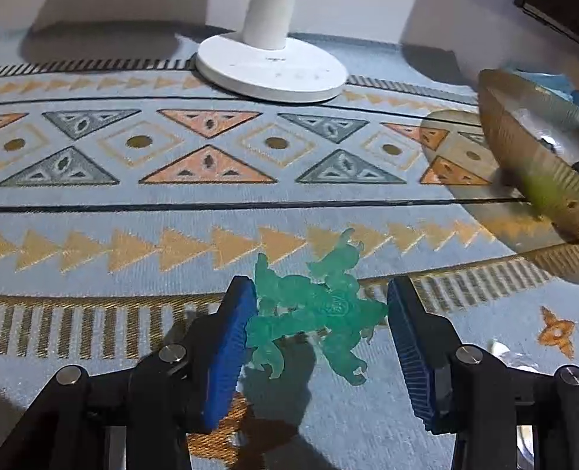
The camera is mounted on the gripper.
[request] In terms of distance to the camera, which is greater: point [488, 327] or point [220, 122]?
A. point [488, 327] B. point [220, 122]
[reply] B
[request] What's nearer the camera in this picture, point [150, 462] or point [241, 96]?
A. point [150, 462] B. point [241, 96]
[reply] A
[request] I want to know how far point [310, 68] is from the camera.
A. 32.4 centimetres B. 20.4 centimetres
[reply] A
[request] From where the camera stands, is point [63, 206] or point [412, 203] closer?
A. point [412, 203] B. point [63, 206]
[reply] B
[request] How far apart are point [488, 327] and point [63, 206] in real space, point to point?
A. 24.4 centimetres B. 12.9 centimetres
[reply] A
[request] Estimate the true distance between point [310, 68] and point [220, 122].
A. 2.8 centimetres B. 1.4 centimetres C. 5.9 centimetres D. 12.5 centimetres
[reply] D
